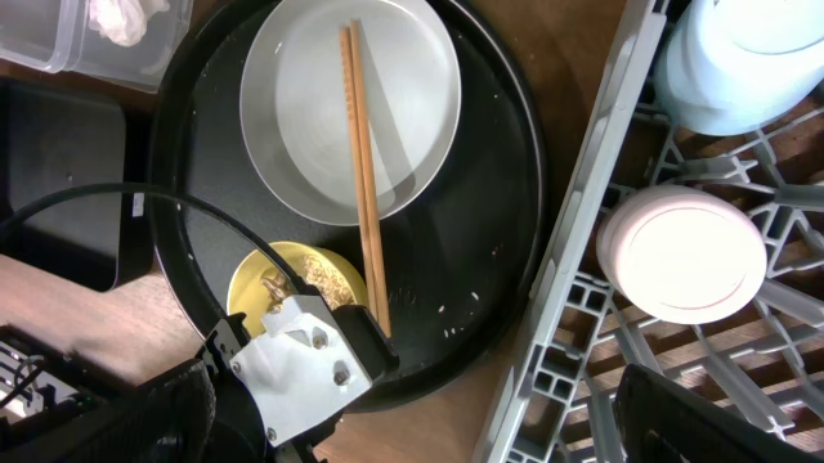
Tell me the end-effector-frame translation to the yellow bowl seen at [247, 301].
13.6 centimeters left, 12.8 centimeters down, 22.0 centimeters forward
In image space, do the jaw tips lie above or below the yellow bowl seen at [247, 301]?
below
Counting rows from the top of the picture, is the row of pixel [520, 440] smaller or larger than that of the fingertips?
larger
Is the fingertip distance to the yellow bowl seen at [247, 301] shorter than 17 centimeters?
no
